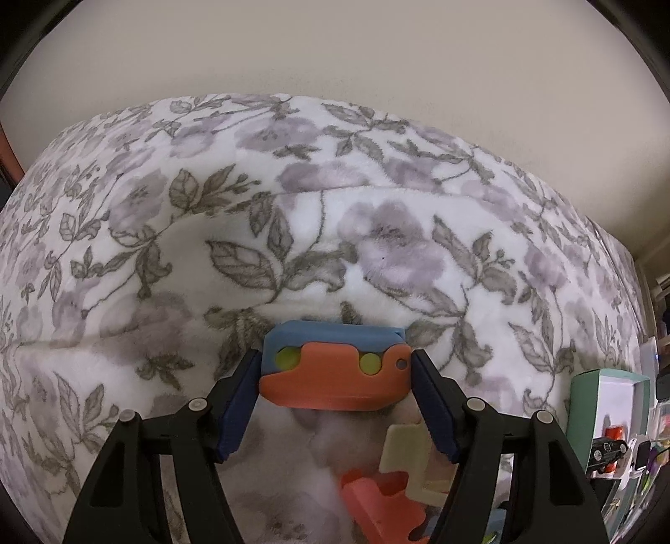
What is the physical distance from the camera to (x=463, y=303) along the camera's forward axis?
0.152 meters

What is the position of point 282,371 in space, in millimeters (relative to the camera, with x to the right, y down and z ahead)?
(-22, 36, 104)

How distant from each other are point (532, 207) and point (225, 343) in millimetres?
309

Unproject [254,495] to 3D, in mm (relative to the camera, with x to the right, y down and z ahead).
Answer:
(-41, 107, 96)

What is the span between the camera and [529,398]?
13.0cm

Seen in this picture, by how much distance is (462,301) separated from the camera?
15.2 centimetres

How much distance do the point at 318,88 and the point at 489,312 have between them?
0.294m

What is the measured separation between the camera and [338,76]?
0.221m

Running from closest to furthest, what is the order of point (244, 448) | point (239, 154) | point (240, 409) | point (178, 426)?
point (178, 426) < point (240, 409) < point (244, 448) < point (239, 154)

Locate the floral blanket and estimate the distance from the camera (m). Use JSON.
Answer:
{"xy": [167, 251], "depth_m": 0.144}

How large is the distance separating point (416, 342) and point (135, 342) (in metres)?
0.166

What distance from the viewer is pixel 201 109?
219mm

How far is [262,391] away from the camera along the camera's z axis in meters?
0.102

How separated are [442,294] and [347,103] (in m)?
0.233

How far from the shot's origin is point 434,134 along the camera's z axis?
22.9cm

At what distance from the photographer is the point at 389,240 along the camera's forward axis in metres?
0.161

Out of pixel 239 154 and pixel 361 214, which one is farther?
pixel 239 154

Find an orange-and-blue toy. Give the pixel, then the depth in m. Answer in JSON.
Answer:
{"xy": [335, 364], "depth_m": 0.106}

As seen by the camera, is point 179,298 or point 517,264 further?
point 517,264
